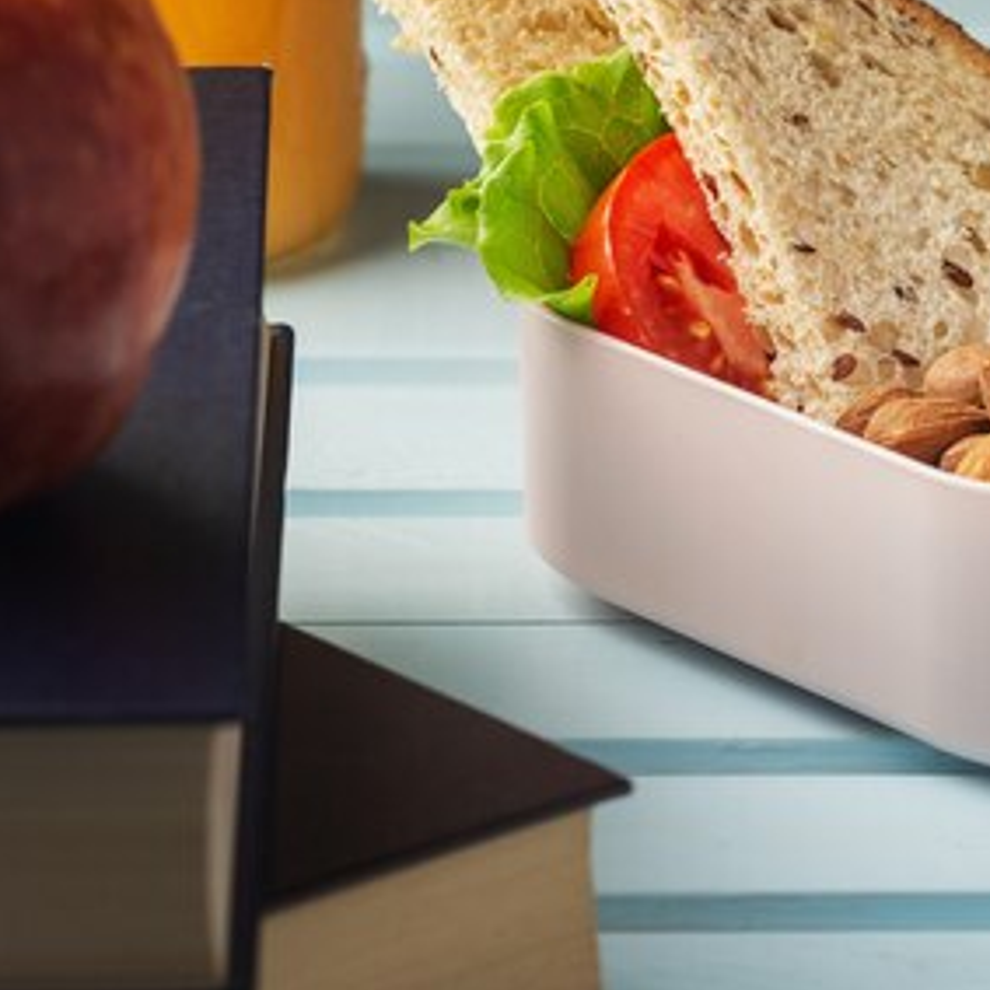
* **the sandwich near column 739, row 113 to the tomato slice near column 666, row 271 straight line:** 23 millimetres
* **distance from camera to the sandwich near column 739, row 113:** 777 millimetres
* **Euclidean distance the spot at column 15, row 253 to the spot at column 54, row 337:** 11 millimetres
